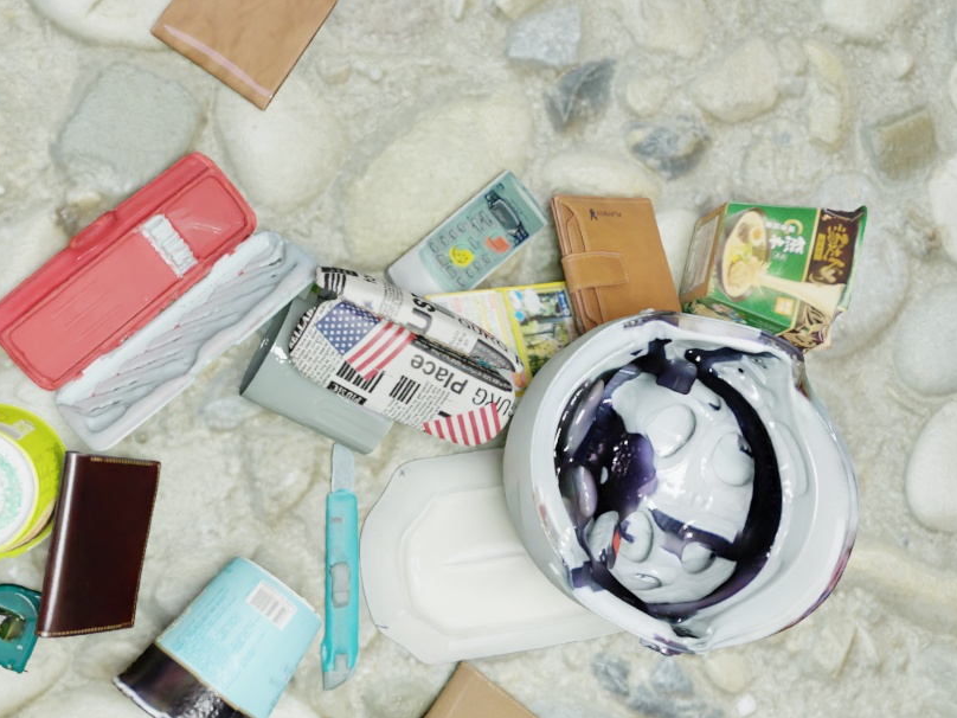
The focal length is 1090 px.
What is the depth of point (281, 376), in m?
0.757
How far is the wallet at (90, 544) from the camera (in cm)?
74.5
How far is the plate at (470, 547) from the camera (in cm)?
84.4
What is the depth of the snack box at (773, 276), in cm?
87.0
